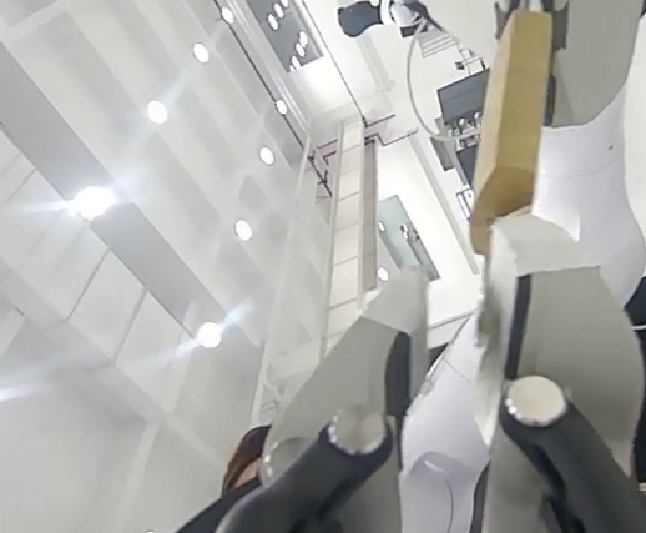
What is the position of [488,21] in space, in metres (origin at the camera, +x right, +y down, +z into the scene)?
(0.039, -0.058, 0.136)

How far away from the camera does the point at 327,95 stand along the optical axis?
21.657ft

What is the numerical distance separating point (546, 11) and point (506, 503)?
3.90 inches

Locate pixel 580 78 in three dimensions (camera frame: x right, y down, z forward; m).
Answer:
(0.061, -0.044, 0.133)

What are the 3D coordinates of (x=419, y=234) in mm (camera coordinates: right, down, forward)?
(1022, -349, 6043)

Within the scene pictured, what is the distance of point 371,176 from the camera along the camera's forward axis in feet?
20.621

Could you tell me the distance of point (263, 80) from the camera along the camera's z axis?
22.208 ft

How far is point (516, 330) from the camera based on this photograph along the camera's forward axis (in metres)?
0.091

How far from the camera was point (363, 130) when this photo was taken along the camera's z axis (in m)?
6.404

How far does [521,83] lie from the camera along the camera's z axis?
4.42 inches

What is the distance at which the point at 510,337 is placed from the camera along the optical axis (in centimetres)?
9.2

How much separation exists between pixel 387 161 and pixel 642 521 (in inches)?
247.81

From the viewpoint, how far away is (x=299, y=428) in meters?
0.090

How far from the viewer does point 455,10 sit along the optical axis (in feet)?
0.495
